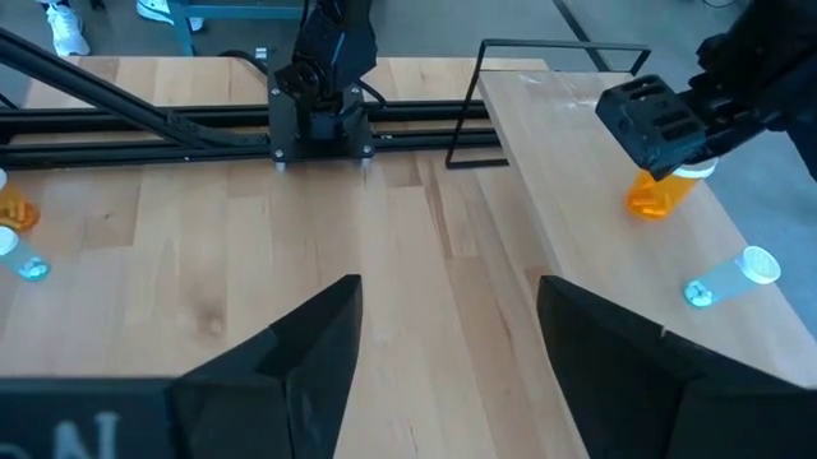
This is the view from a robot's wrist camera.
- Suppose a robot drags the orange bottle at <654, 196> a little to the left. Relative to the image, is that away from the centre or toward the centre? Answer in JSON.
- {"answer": "toward the centre"}
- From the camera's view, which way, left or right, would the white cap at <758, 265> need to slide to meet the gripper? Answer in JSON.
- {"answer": "left"}
